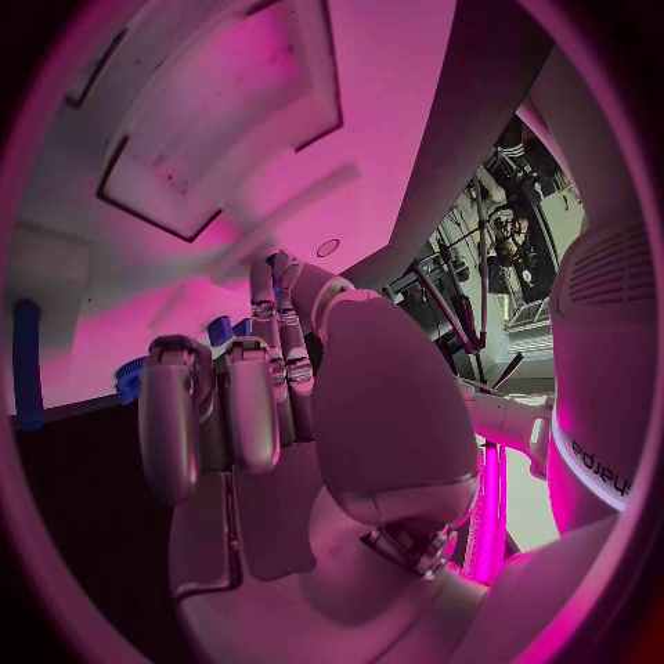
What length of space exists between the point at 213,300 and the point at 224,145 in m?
0.12

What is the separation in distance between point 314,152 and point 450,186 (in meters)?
0.20

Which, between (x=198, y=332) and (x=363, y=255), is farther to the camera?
(x=363, y=255)

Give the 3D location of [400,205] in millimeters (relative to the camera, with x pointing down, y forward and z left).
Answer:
(-104, 168, -76)

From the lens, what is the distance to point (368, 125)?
0.235 ft

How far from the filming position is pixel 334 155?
0.08 m

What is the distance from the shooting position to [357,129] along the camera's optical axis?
0.236 ft

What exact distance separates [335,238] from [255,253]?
7.4 centimetres

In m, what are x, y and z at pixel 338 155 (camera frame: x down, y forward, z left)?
(-0.075, 0.083, -0.006)

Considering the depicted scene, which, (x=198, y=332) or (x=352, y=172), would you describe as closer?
(x=352, y=172)

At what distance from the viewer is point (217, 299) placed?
0.14m

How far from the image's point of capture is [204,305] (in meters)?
0.13

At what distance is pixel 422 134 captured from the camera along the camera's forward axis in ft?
0.29

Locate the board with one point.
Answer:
(208, 126)

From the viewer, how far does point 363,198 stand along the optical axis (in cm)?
12.7

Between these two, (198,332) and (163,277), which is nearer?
(163,277)

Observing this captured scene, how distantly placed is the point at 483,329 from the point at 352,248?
665 mm

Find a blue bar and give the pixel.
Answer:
[26,368]

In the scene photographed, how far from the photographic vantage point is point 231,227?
89mm
